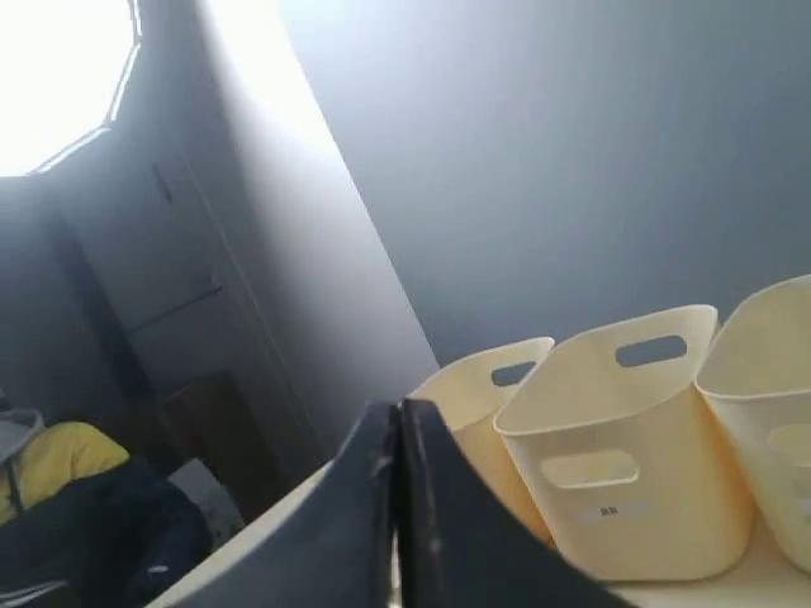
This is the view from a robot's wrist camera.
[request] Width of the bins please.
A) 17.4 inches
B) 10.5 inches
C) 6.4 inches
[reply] C
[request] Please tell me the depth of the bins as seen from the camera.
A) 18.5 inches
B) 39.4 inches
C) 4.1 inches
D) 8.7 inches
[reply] A
